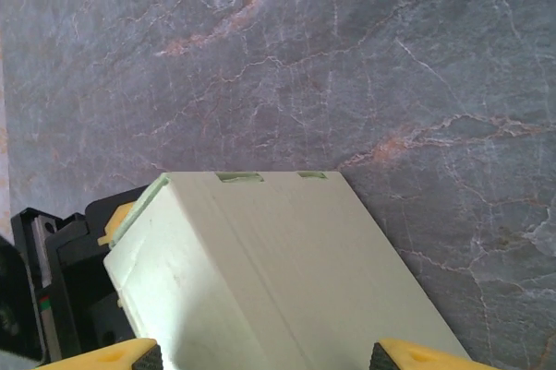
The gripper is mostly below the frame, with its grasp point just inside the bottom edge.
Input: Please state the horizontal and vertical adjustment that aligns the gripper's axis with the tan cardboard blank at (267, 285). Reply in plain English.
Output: 0.0 cm to the right and 1.4 cm up in the gripper's frame.
